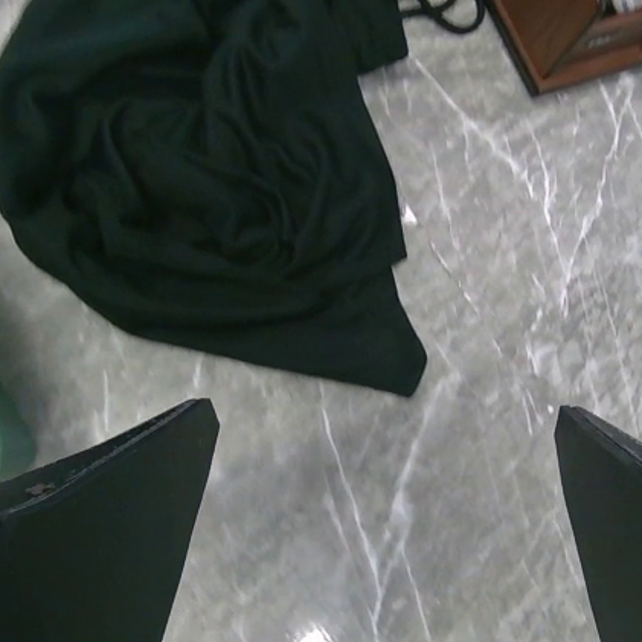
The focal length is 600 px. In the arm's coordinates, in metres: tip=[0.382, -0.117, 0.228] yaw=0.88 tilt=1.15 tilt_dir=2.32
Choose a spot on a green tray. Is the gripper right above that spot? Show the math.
Green tray: pixel (11, 452)
Going straight down, the gripper lands at: (298, 461)
Gap right in the image ≈ -0.130 m
Gap up in the image ≈ -0.003 m
Image right, in the arm's axes = (cos(yaw), sin(yaw)) = (cos(0.88), sin(0.88)) = (0.637, 0.771)
Image up, in the arm's axes = (-sin(yaw), cos(yaw)) = (-0.771, 0.637)
Move = gap right × image right + gap up × image up = -0.130 × (0.637, 0.771) + (-0.003) × (-0.771, 0.637) = (-0.080, -0.102) m
New position = tip + move = (0.382, -0.117) + (-0.080, -0.102) = (0.302, -0.219) m
Distance to move = √((-0.080)² + (-0.102)²) = 0.130 m
Lined up (within 0.02 m)? 0.130 ≥ 0.02, so no
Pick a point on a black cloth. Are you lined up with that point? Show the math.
Black cloth: pixel (188, 166)
Going straight down, the gripper lands at: (298, 461)
Gap right in the image ≈ -0.071 m
Gap up in the image ≈ 0.147 m
Image right, in the arm's axes = (cos(yaw), sin(yaw)) = (cos(0.88), sin(0.88)) = (0.637, 0.771)
Image up, in the arm's axes = (-sin(yaw), cos(yaw)) = (-0.771, 0.637)
Move = gap right × image right + gap up × image up = -0.071 × (0.637, 0.771) + 0.147 × (-0.771, 0.637) = (-0.159, 0.039) m
New position = tip + move = (0.382, -0.117) + (-0.159, 0.039) = (0.223, -0.078) m
Distance to move = √((-0.159)² + 0.039²) = 0.164 m
Lined up (within 0.02 m)? 0.164 ≥ 0.02, so no
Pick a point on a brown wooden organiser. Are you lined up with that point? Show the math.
Brown wooden organiser: pixel (560, 37)
Going straight down, the gripper lands at: (298, 461)
Gap right in the image ≈ 0.153 m
Gap up in the image ≈ 0.281 m
Image right, in the arm's axes = (cos(yaw), sin(yaw)) = (cos(0.88), sin(0.88)) = (0.637, 0.771)
Image up, in the arm's axes = (-sin(yaw), cos(yaw)) = (-0.771, 0.637)
Move = gap right × image right + gap up × image up = 0.153 × (0.637, 0.771) + 0.281 × (-0.771, 0.637) = (-0.119, 0.297) m
New position = tip + move = (0.382, -0.117) + (-0.119, 0.297) = (0.263, 0.180) m
Distance to move = √((-0.119)² + 0.297²) = 0.320 m
Lined up (within 0.02 m)? 0.320 ≥ 0.02, so no
